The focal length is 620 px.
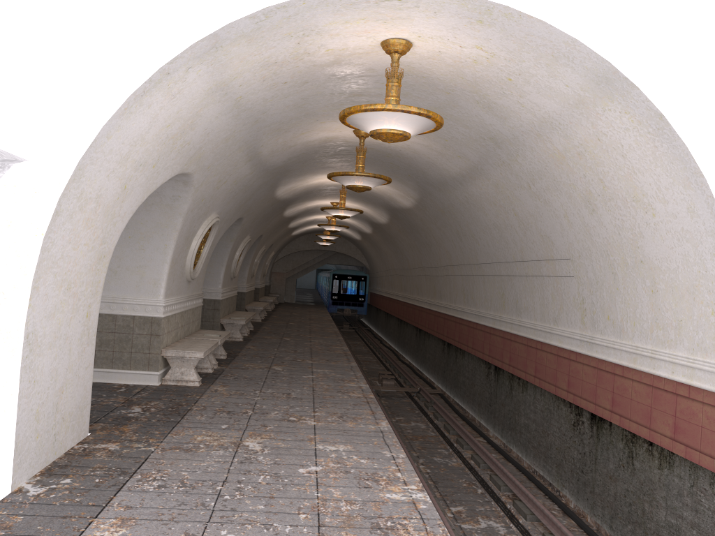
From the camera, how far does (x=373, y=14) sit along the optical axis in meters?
5.28

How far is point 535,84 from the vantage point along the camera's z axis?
234 inches

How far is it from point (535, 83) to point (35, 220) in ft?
16.8

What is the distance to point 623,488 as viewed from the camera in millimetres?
6883

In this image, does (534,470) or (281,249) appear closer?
(534,470)

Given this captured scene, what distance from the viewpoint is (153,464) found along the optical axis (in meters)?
5.36

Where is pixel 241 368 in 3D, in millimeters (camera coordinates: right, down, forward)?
(-2045, 1762, 10889)

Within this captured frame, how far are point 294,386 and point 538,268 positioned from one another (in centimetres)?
409

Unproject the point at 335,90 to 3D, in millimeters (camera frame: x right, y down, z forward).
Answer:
(-262, -2120, 7388)

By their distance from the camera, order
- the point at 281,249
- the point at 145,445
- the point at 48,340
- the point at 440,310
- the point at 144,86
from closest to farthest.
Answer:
1. the point at 144,86
2. the point at 48,340
3. the point at 145,445
4. the point at 440,310
5. the point at 281,249

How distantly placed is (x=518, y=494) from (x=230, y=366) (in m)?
5.43

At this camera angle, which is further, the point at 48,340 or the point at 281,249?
the point at 281,249

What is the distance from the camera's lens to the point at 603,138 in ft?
19.3

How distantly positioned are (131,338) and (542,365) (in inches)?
236

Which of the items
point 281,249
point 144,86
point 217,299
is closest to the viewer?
point 144,86

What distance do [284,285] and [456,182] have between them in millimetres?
25269

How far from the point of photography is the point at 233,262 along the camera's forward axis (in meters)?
15.9

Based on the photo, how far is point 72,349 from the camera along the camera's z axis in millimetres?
5526

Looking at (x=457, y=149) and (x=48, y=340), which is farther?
(x=457, y=149)

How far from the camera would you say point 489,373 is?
476 inches

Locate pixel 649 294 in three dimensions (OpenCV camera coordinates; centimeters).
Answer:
(298, 27, 634)

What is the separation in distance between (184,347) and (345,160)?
498 cm

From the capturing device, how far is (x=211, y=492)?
479 centimetres
